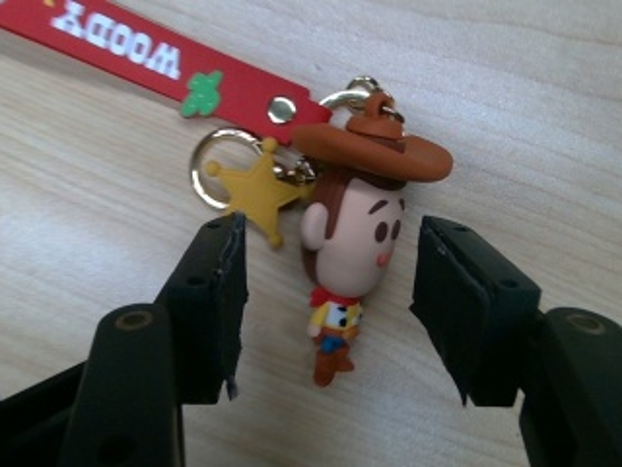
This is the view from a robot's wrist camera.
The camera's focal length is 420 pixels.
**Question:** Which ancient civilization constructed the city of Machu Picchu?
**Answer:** The Inca civilization.

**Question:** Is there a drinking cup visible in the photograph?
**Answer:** No, there is not.

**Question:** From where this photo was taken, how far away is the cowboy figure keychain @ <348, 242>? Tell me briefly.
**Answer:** Depth: 102 millimeters.

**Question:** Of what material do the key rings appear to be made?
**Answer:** Gold-toned metal.

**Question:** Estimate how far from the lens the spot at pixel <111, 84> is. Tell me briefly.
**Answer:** Maybe 118 millimeters.

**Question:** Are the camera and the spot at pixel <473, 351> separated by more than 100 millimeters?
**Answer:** no

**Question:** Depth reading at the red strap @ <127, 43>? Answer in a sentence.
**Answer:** Its depth is about 109 millimeters.

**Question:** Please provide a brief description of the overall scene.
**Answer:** A keychain with a small cartoon figure lies on a light, wood-grained surface, accompanied by a printed strap and a star-shaped charm. Two dark gripper fingers are positioned on either side of the figure.

